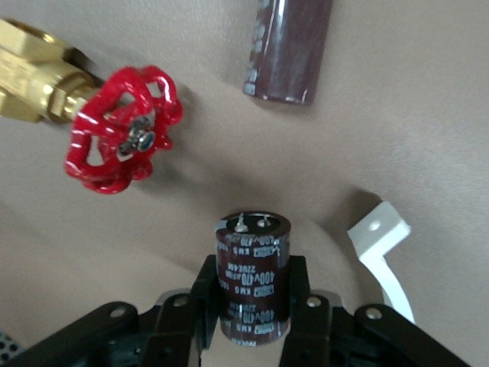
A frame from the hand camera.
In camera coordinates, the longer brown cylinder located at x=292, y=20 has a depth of 12 centimeters.
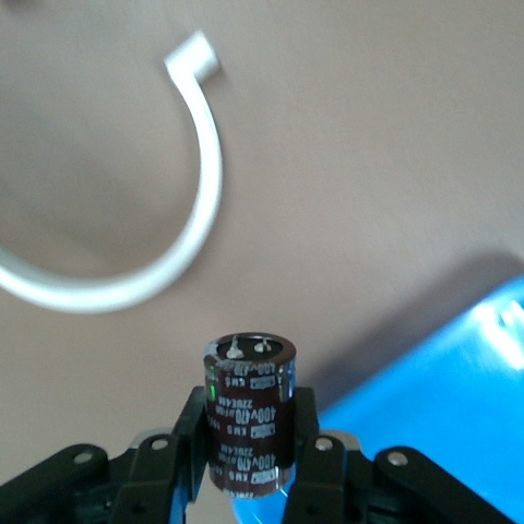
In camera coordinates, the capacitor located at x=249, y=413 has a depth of 13 centimeters.
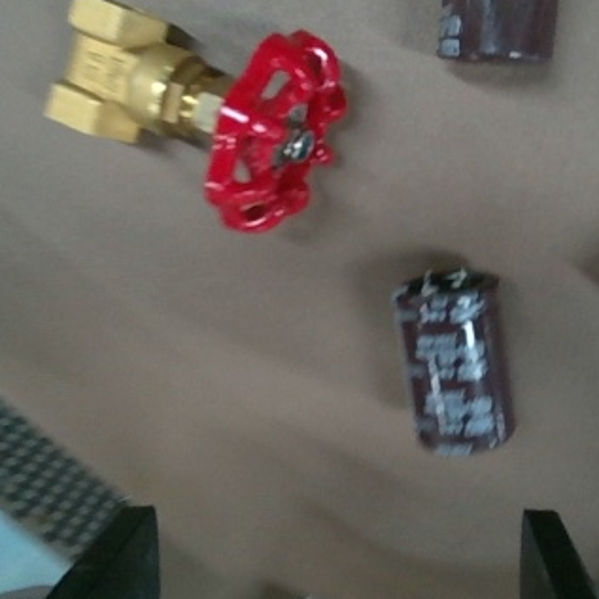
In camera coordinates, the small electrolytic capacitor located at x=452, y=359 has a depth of 20 centimeters.
